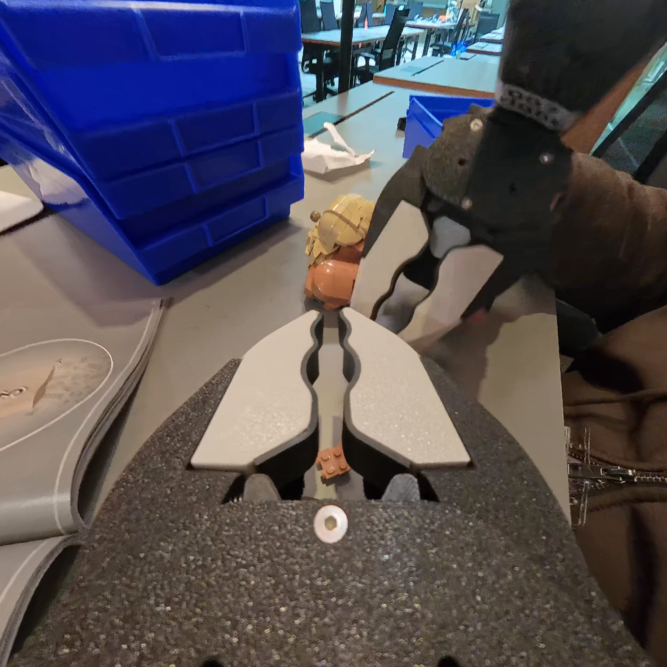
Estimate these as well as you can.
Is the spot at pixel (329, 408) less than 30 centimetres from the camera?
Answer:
yes
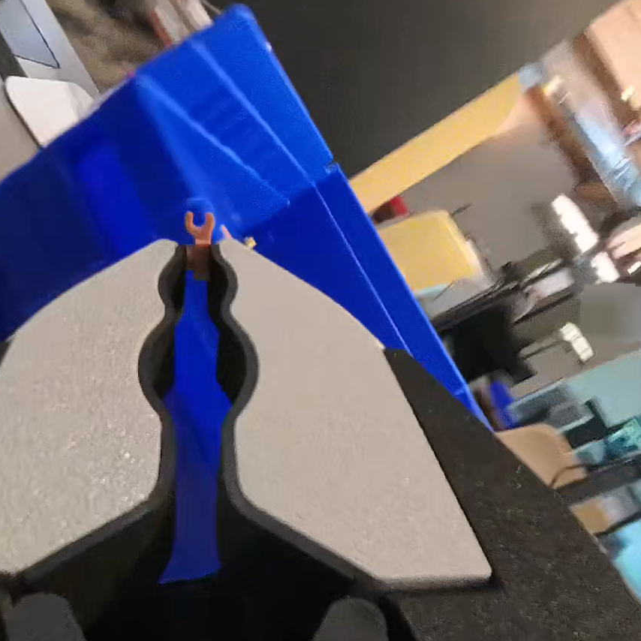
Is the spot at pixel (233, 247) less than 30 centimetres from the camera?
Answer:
yes
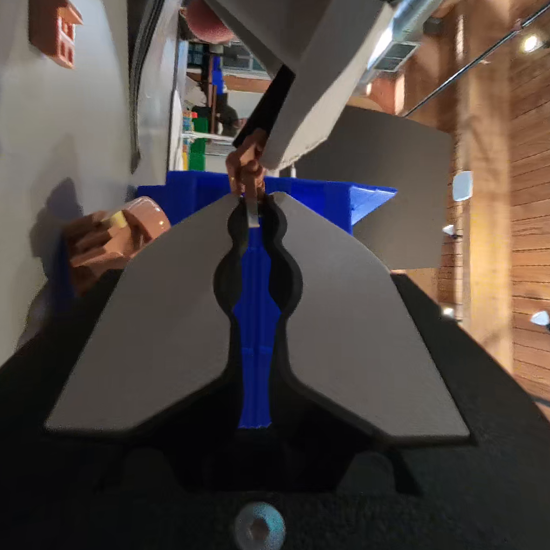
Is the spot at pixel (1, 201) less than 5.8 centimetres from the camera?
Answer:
no
